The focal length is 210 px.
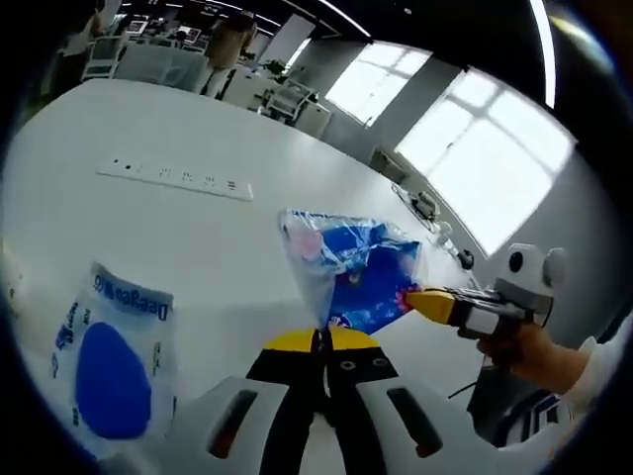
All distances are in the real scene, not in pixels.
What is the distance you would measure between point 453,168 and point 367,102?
1.90 meters

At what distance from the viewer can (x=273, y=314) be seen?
9.10 inches

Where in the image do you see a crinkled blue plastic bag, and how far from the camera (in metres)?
[354,269], 0.156 metres

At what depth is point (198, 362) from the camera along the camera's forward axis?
14.0 cm

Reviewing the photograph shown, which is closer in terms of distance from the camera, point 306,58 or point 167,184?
point 167,184

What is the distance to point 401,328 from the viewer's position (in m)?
0.35

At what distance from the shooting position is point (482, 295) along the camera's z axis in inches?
6.84

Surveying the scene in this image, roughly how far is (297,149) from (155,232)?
1.884 ft

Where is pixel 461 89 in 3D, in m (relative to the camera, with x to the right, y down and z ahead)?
(1.794, -1.876, 1.738)

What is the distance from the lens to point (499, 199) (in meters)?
1.52

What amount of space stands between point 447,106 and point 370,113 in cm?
127.9

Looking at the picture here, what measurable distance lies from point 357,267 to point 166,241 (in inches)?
8.54

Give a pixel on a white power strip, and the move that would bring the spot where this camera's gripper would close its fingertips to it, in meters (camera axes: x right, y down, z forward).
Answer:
(174, 178), offset (-0.234, -0.141, 0.141)

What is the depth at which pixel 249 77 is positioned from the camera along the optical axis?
212.4 centimetres

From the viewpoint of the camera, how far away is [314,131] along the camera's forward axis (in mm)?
3069

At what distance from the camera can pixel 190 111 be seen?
439mm

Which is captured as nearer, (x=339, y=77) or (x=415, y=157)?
(x=415, y=157)

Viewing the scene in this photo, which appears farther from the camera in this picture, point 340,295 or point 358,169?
point 358,169

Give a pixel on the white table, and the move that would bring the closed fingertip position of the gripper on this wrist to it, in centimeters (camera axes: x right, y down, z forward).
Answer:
(148, 228), offset (-20.9, -5.9, 6.6)

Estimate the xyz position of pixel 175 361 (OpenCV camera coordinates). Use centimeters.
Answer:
(-13.1, 11.3, 12.7)
